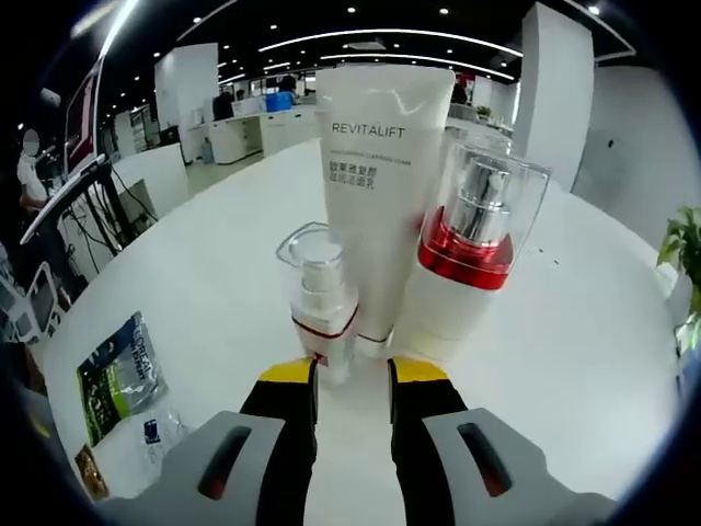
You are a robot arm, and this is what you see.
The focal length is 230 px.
What is the depth value of pixel x=391, y=110 (mm)? A rough figure will do. Answer: 72
If I'm looking through this camera, how far away is pixel x=397, y=269 (mm)? A rough figure will do. Answer: 110
Depth reading at pixel x=262, y=79 (mm)? A rough figure will do. Answer: 3688
please estimate depth for pixel x=308, y=362
Answer in mm. A rough figure will do. Answer: 99
Which is closer to the camera if you compare pixel x=273, y=306 and pixel x=470, y=80? Answer: pixel x=273, y=306
